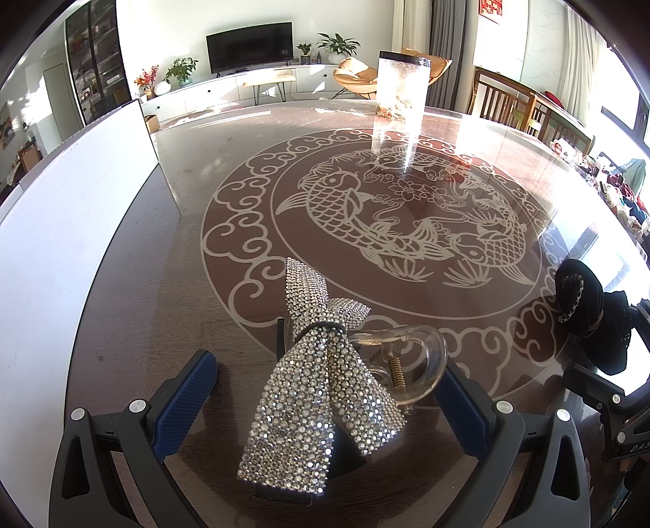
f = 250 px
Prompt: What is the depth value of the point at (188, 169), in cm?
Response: 23.7 cm

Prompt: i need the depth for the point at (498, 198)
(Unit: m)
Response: 0.206 m

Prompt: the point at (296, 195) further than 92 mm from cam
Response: yes

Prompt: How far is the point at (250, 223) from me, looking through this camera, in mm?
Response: 175 mm

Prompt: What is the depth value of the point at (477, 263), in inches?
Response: 6.0 in

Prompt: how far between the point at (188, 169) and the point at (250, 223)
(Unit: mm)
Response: 145 mm

